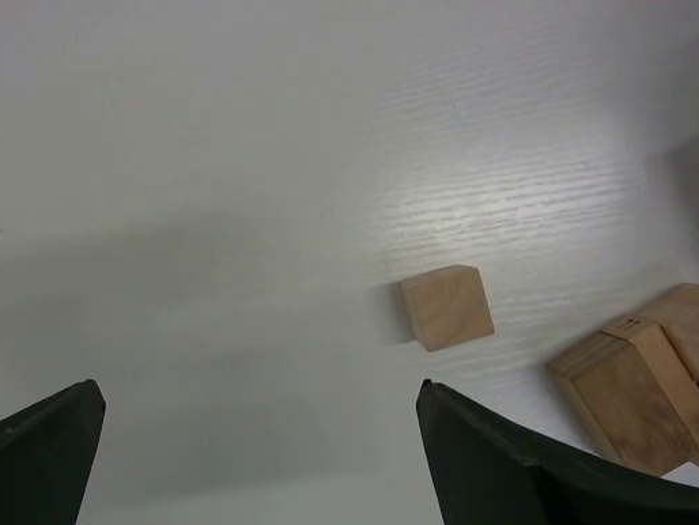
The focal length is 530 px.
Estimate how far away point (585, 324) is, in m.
0.25
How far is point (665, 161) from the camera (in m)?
0.23
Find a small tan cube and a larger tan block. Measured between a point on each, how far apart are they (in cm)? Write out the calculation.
Small tan cube: at (446, 302), depth ≈ 22.4 cm
Larger tan block: at (631, 391), depth ≈ 22.4 cm
Offset across the image ≈ 8.8 cm
Depth offset = 22.4 − 22.4 = 0.0 cm
Straight-line distance = √(offset across the image² + depth offset²) = √(8.8² + 0.0²) = 8.8 cm
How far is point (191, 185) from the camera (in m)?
0.25
